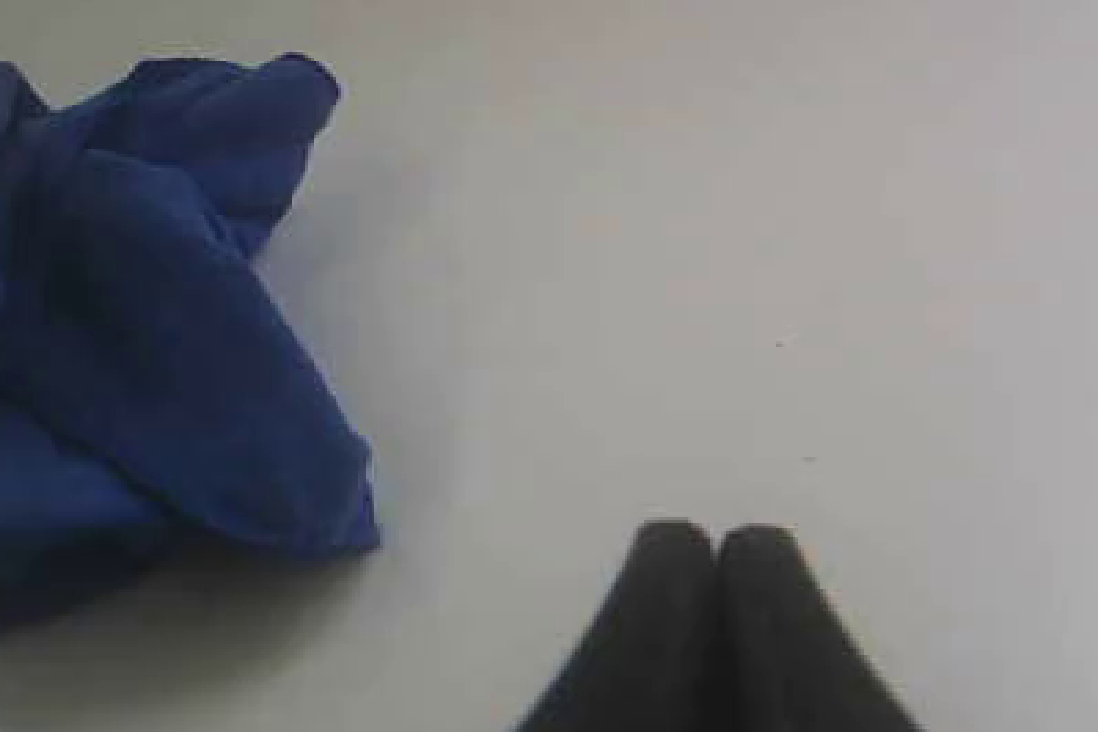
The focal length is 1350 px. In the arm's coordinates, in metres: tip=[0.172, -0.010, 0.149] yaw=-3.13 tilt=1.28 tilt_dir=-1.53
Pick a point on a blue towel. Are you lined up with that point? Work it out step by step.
Blue towel: at (78, 394)
Spot straight below the gripper: below the picture
Gap right in the picture ≈ -0.158 m
Gap up in the picture ≈ 0.166 m
Picture right, in the arm's axes = (cos(yaw), sin(yaw)) = (cos(-3.13), sin(-3.13)) = (-1.000, -0.012)
Picture up, in the arm's axes = (-sin(yaw), cos(yaw)) = (0.012, -1.000)
Move = gap right * picture right + gap up * picture up = -0.158 * (-1.000, -0.012) + 0.166 * (0.012, -1.000) = (0.160, -0.164) m
Target = tip + move = (0.172, -0.010) + (0.160, -0.164) = (0.332, -0.174) m
Length of the move = sqrt(0.160^2 + (-0.164)^2) = 0.229 m
Lined up (within 0.02 m)? 0.229 >= 0.02, so no
